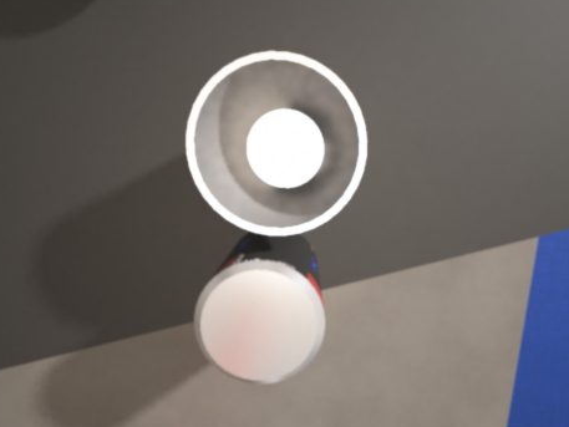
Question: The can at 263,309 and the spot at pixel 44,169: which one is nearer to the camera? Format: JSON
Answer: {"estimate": "can at 263,309"}

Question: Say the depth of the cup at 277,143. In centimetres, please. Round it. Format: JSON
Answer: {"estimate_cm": 33}

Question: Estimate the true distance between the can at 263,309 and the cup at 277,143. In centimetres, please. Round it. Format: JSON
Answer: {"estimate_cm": 14}

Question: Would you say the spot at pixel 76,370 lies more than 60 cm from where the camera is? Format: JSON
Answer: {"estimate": false}

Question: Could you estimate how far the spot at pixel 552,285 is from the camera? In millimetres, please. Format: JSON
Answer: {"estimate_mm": 1071}

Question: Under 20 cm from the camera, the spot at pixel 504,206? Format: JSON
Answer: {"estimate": false}

